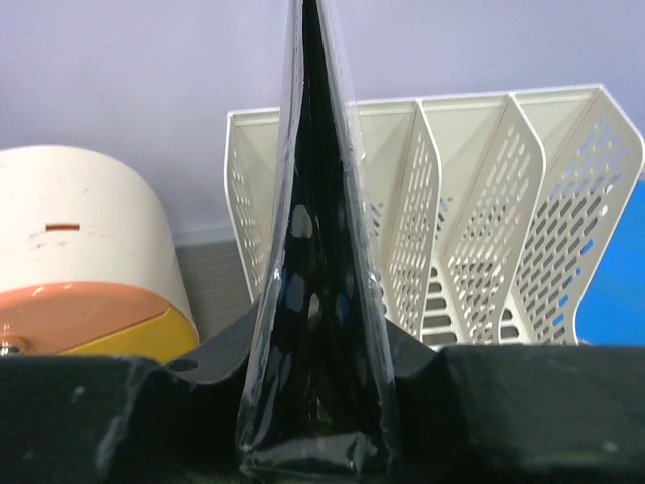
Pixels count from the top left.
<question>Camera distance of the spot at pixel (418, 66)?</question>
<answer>roughly 17.4 inches</answer>
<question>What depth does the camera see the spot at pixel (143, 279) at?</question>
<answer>roughly 12.6 inches</answer>
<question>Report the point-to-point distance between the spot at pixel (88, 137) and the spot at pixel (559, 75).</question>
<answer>roughly 22.3 inches</answer>
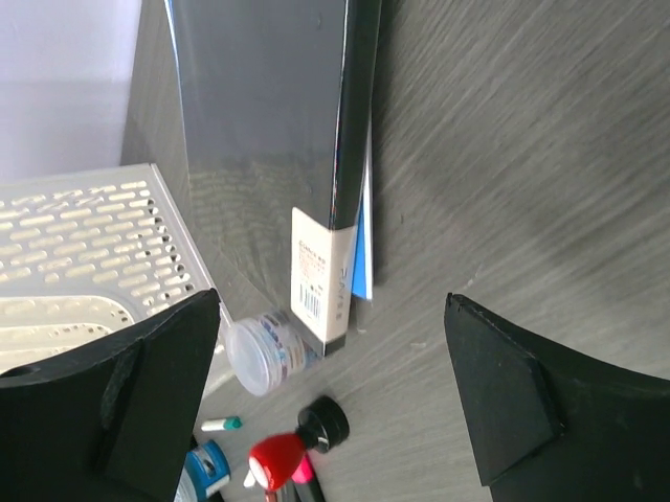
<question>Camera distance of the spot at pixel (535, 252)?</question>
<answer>roughly 7.3 inches</answer>
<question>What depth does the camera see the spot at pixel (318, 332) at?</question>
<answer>roughly 10.5 inches</answer>
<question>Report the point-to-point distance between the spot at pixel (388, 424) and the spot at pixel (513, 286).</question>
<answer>roughly 5.9 inches</answer>
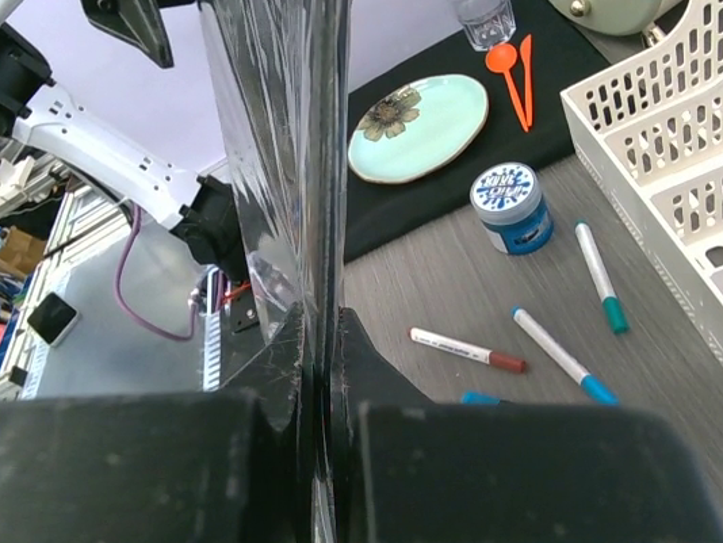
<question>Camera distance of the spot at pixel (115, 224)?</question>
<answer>roughly 40.1 inches</answer>
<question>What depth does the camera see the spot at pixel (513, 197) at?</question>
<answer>roughly 19.6 inches</answer>
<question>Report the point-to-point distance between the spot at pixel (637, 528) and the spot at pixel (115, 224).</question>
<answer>roughly 43.9 inches</answer>
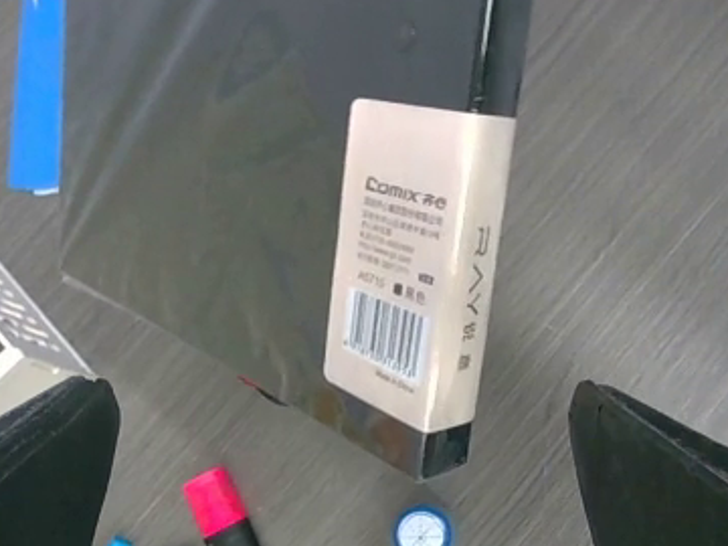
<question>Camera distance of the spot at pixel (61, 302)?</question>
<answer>roughly 19.7 inches</answer>
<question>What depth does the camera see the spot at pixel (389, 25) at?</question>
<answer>roughly 7.9 inches</answer>
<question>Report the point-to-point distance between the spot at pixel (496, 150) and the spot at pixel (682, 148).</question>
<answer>roughly 12.7 inches</answer>
